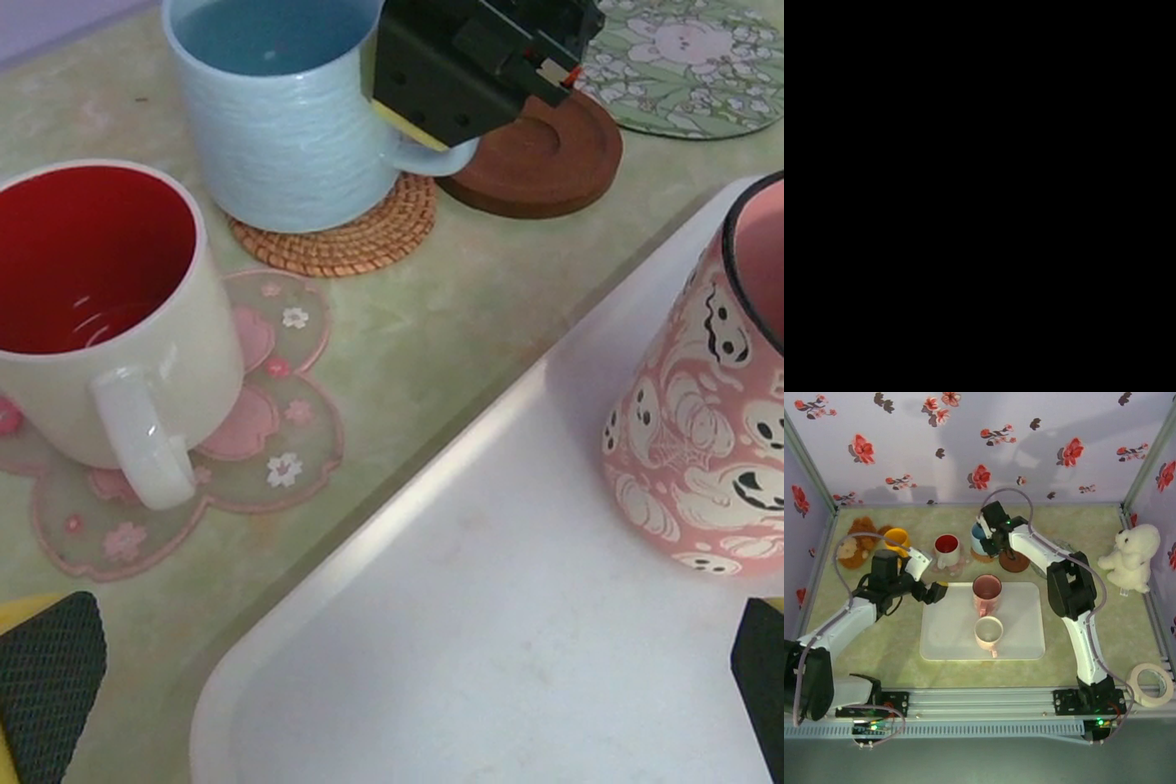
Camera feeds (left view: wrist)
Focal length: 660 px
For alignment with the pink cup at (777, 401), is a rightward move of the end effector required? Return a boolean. True
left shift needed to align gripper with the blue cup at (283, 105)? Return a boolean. True
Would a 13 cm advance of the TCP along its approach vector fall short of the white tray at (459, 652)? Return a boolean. False
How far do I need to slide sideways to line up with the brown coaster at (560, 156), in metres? 0.075 m right.
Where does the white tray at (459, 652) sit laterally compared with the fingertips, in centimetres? 1.5 cm right.
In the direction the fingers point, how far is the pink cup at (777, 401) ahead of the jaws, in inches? 2.7 in.
